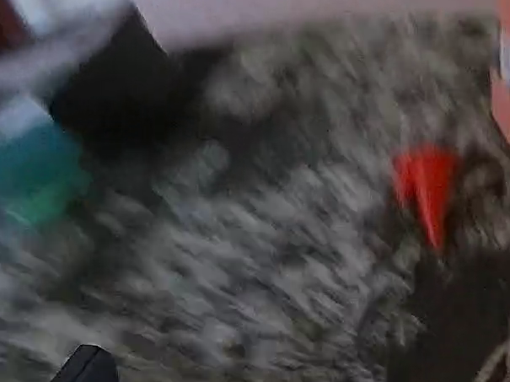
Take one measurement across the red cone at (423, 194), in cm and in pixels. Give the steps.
Physical size ~ 3.2 cm
Endpoints: (393, 189), (450, 200)
Size in the image = sqrt((450 - 393)**2 + (200 - 189)**2) = 58 px
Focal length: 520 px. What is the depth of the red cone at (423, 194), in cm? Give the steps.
Depth = focal length * physical size / size in the image = 520 * 3.2 / 58 = 28.7 cm
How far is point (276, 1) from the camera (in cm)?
49.5
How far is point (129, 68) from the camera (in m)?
0.33
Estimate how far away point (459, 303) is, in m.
0.23
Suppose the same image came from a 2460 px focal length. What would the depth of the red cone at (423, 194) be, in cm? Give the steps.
Depth = focal length * physical size / size in the image = 2460 * 3.2 / 58 = 135.7 cm
